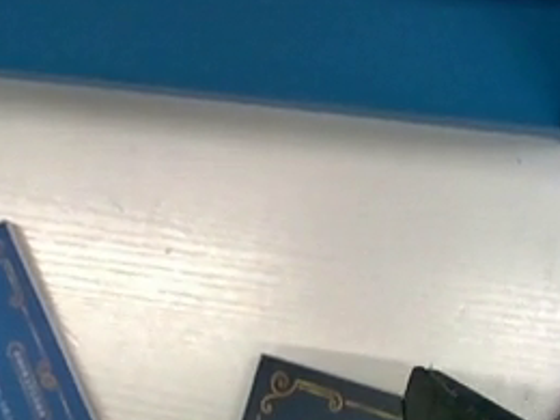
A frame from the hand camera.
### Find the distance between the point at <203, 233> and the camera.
It's 36.7cm away.

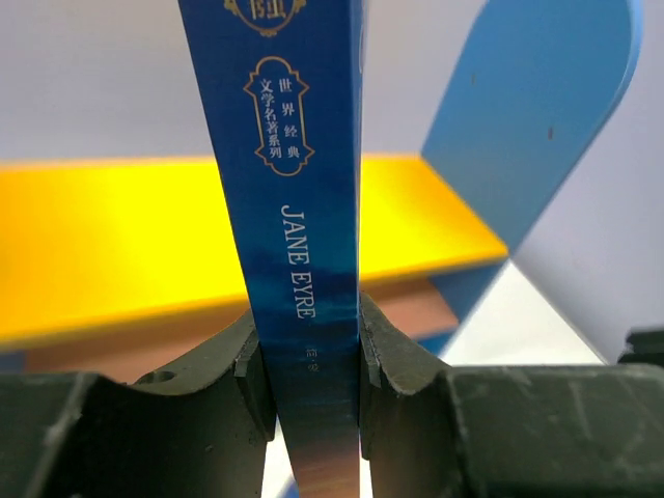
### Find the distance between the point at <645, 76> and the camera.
It's 67.2cm away.

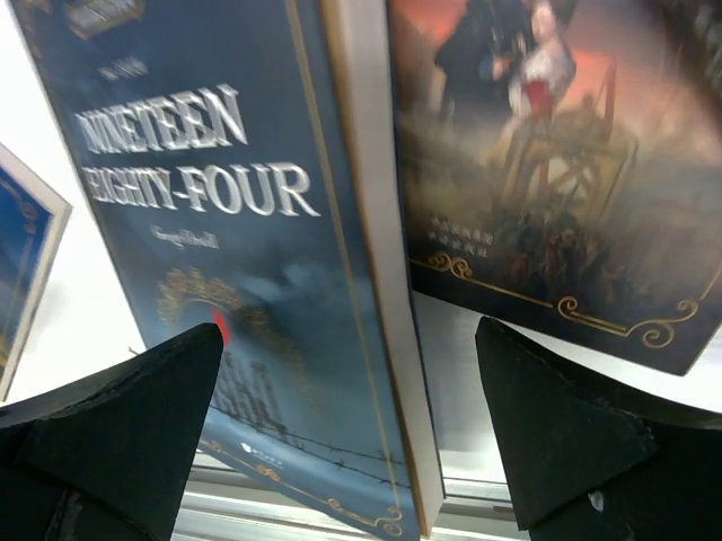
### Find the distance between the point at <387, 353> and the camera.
It's 12.6cm away.

